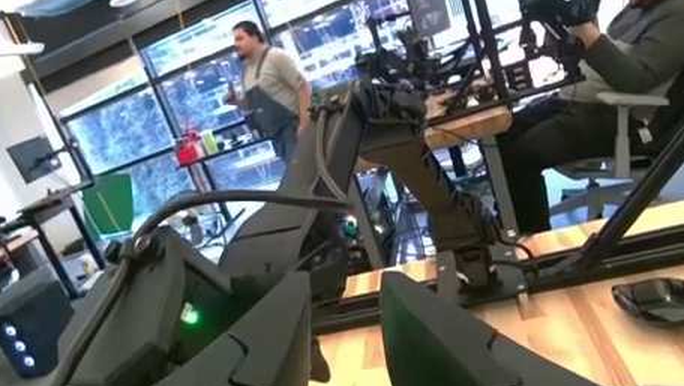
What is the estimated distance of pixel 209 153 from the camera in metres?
4.514

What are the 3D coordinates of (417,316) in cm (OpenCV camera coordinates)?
(1.3, 2.1, 8.2)

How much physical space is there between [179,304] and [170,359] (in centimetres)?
2.3

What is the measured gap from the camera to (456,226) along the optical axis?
0.674 m

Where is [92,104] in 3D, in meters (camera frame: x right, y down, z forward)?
(-2.622, -0.930, 4.919)

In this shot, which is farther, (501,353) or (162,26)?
(162,26)

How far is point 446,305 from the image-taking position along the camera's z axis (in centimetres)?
8.7

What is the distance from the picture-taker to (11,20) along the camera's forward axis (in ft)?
15.067

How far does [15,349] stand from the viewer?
9.676 feet

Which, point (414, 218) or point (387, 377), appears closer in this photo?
point (387, 377)

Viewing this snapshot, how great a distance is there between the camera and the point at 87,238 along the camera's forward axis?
172.81 inches

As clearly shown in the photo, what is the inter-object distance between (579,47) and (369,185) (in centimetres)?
119.1

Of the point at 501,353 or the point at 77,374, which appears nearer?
the point at 501,353

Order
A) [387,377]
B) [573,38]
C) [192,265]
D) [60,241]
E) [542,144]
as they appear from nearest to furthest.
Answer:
1. [192,265]
2. [387,377]
3. [573,38]
4. [542,144]
5. [60,241]

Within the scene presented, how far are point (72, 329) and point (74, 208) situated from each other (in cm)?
462.0

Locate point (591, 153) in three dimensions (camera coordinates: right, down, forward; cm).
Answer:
(107.6, -16.6, 219.6)

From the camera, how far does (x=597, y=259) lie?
69.2 centimetres

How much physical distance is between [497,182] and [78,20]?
4565mm

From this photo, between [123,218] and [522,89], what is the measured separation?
415.8 cm

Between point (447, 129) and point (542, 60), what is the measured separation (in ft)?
1.754

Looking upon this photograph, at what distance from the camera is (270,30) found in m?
4.590

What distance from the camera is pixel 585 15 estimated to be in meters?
1.905

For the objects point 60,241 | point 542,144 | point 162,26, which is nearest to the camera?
point 542,144
